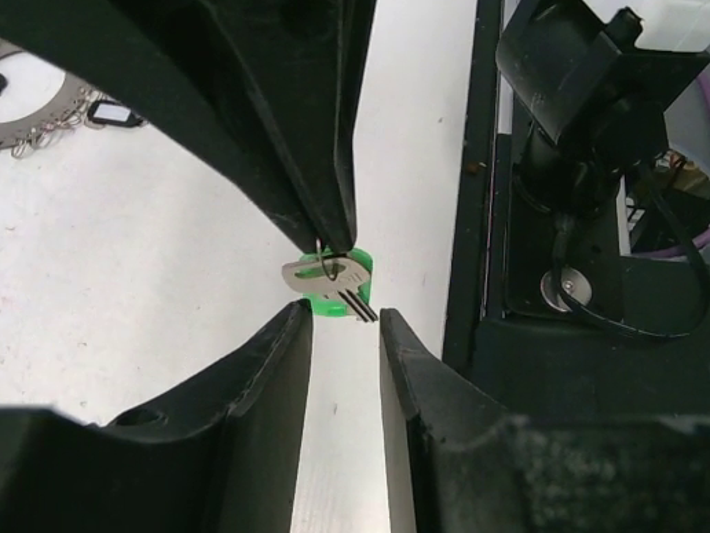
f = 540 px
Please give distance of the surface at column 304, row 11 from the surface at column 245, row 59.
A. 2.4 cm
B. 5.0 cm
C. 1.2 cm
C

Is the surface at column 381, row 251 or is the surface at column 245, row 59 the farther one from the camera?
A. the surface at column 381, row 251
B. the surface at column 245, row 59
A

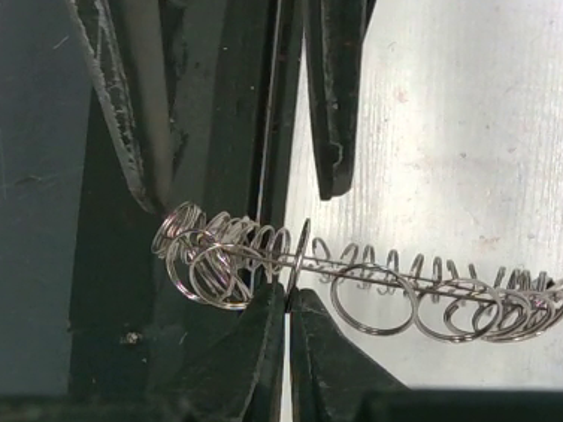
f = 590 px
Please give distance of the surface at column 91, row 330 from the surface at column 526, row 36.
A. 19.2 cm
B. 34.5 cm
B

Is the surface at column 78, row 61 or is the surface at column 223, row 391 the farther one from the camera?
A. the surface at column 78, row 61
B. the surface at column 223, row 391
A

